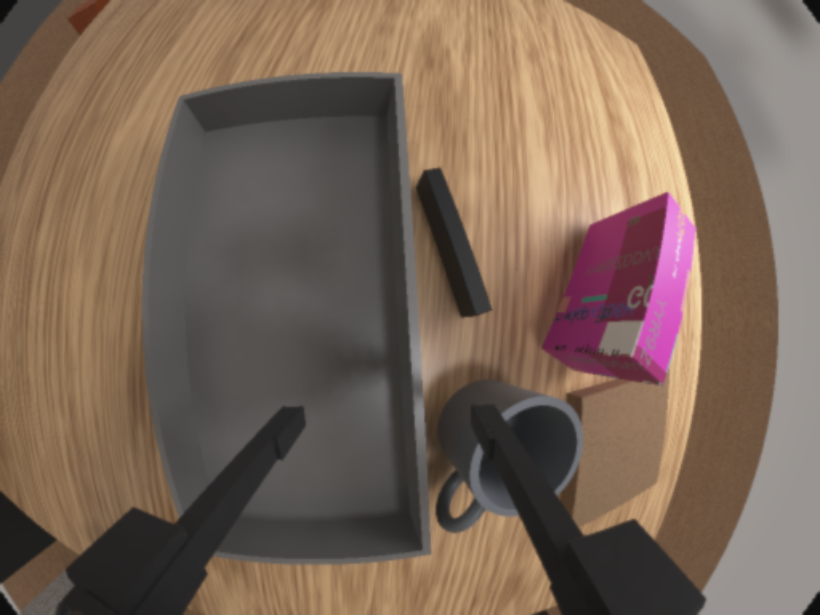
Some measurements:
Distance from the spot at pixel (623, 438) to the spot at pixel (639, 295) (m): 0.15
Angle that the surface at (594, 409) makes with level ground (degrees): 0
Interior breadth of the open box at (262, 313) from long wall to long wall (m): 0.15
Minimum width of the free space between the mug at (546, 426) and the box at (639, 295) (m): 0.04
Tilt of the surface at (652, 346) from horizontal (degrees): 0
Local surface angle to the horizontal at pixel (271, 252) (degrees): 0
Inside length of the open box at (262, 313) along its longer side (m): 0.30
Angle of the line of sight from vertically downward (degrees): 11
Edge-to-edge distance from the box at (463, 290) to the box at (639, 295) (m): 0.06
